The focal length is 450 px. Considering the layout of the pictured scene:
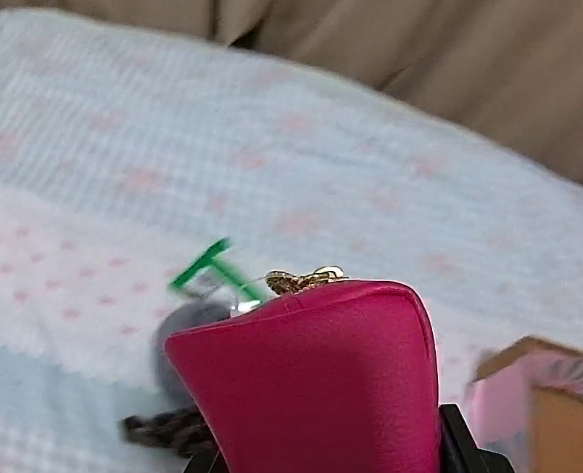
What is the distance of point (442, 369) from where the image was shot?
19.10 inches

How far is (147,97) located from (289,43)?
0.310 metres

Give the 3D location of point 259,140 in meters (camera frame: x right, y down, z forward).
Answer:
(-0.043, -0.128, 0.588)

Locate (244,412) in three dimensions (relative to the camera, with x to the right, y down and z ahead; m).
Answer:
(-0.010, 0.035, 0.086)

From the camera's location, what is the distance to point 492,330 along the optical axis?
1.771ft

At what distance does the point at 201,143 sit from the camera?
1.846ft

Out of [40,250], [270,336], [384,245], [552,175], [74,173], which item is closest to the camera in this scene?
[270,336]

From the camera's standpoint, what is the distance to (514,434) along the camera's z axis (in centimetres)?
37.2

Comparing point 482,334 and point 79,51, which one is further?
point 79,51

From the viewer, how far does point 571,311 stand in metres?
0.613

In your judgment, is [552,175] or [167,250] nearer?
[167,250]

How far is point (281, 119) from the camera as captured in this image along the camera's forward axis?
0.603m

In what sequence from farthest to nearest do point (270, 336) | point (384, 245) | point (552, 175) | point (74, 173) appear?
point (552, 175) → point (384, 245) → point (74, 173) → point (270, 336)

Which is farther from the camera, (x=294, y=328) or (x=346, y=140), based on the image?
(x=346, y=140)

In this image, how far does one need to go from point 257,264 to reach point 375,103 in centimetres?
34.7

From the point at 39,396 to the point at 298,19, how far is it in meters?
0.700

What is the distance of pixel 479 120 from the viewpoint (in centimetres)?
83.3

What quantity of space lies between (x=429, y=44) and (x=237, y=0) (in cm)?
35.6

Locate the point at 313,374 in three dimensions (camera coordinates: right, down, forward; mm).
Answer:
(4, 28, 87)

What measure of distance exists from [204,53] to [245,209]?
12.14 inches

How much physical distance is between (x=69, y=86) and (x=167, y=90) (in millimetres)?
145

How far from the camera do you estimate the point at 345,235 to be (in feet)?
1.815

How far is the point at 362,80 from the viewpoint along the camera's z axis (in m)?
0.794
